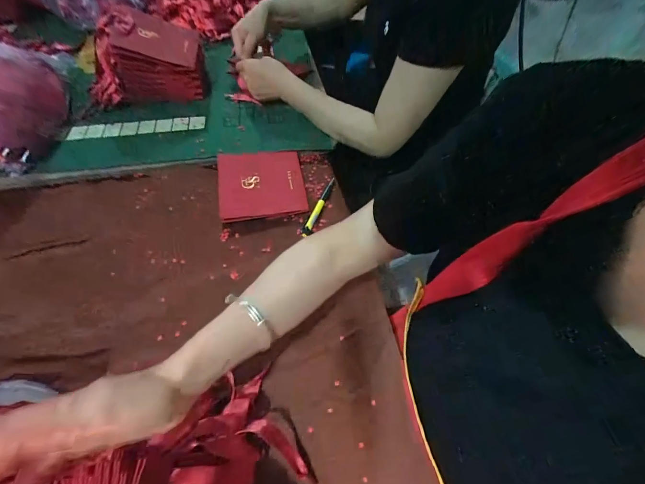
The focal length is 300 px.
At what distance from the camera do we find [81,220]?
0.478m

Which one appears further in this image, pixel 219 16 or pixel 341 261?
pixel 219 16

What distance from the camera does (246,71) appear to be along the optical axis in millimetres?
587

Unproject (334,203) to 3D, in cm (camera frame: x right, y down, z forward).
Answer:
(2.0, -6.5, 51.1)

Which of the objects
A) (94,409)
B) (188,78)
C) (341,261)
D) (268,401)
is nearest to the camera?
(94,409)

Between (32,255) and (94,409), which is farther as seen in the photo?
(32,255)

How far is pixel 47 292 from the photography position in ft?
1.355

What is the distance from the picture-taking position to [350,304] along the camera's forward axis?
39.3 cm

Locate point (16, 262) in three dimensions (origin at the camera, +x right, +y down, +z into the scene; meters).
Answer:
(-0.436, 0.029, 0.434)

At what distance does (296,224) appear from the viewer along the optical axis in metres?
0.488

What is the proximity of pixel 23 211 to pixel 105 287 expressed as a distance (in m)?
0.212

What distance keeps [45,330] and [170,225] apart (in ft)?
0.653

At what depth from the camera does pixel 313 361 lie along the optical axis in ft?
1.240

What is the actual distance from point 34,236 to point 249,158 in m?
0.344

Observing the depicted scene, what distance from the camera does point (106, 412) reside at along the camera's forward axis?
0.581 ft

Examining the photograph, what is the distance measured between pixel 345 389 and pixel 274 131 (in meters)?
0.478

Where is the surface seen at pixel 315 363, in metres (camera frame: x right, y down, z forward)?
(-0.009, 0.150, 0.377)

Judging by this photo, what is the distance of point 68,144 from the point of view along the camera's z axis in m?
0.530

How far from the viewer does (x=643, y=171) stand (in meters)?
0.138

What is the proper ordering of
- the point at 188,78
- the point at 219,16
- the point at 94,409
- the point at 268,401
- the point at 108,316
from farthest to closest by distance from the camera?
the point at 219,16 > the point at 188,78 > the point at 108,316 > the point at 268,401 > the point at 94,409

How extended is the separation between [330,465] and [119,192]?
50.3 cm

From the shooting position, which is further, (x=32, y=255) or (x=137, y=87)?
(x=137, y=87)

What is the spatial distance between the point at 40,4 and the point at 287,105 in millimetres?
770
